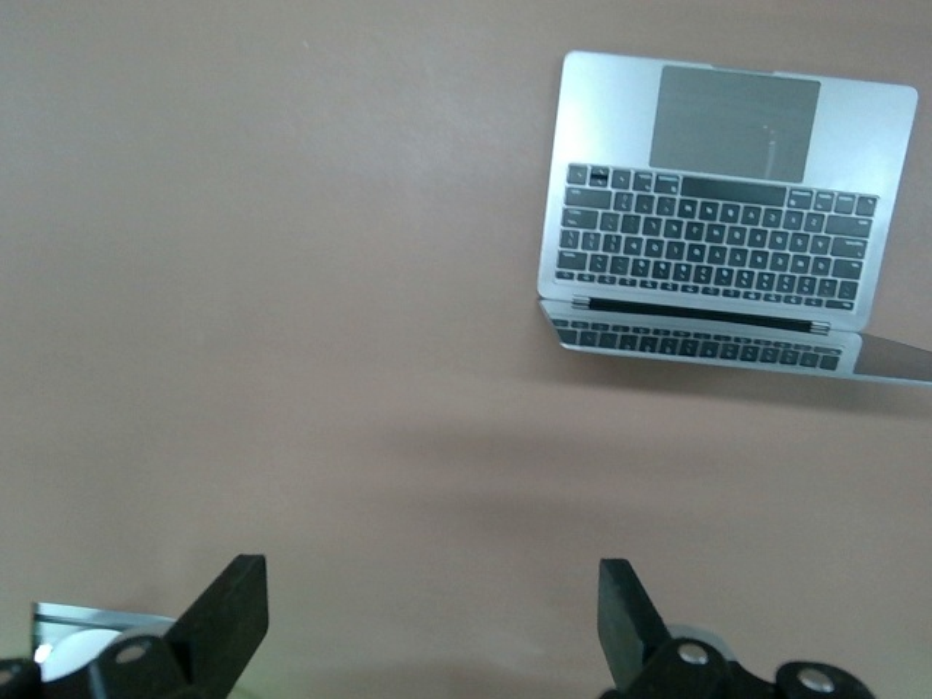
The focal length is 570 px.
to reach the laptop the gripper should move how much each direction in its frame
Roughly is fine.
23 cm to the right, then 17 cm up, then 34 cm forward.

